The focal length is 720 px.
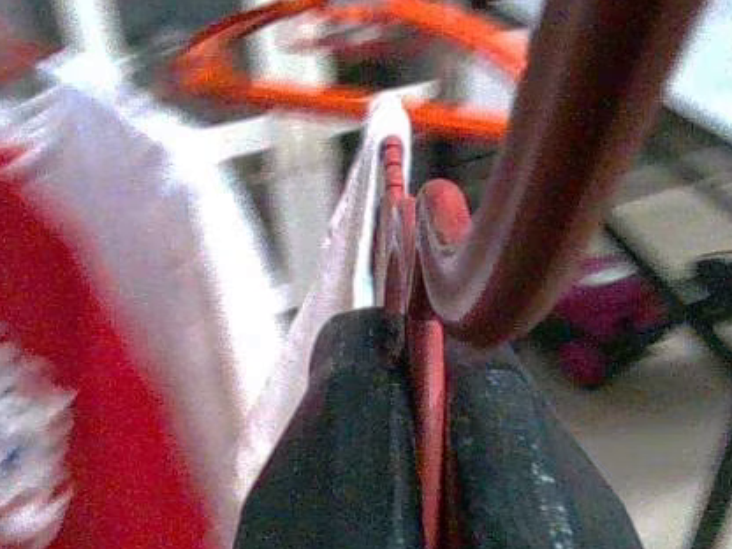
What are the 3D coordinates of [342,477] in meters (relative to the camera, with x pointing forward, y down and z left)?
(0.062, 0.018, 0.002)

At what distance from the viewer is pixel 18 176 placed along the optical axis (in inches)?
16.67

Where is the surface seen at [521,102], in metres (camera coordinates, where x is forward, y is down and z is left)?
(0.051, -0.012, -0.011)

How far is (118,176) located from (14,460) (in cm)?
24.6

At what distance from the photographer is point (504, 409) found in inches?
2.70

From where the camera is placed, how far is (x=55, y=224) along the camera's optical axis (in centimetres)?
42.7

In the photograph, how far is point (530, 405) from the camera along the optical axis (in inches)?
2.75

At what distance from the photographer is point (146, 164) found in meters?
0.389

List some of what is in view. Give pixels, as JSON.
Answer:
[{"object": "red hanger", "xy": [576, 85]}]

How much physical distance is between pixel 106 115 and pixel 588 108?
0.398 m

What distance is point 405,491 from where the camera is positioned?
0.200 feet

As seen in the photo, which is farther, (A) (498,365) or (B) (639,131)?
(A) (498,365)

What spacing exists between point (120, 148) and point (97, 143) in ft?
0.061

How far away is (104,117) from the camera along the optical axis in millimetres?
402

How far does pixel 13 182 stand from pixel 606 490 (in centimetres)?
43.6

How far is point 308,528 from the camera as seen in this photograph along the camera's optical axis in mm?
59
